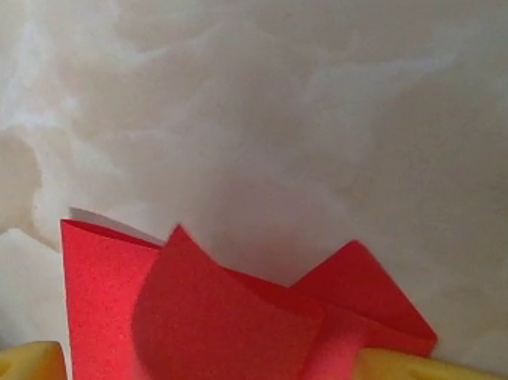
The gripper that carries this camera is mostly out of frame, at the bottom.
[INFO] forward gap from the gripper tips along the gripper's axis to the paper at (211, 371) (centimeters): 0.9
